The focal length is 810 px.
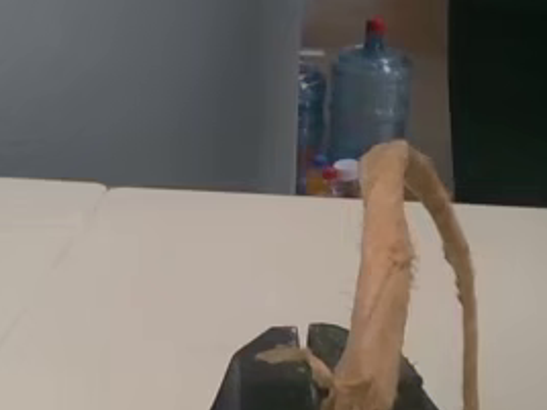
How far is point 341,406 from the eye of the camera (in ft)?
0.22

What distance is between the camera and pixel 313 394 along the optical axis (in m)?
0.07

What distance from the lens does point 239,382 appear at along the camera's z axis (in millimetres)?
74

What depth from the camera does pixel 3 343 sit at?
440 millimetres

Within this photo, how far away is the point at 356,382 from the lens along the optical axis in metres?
0.07

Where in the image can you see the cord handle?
(382, 266)
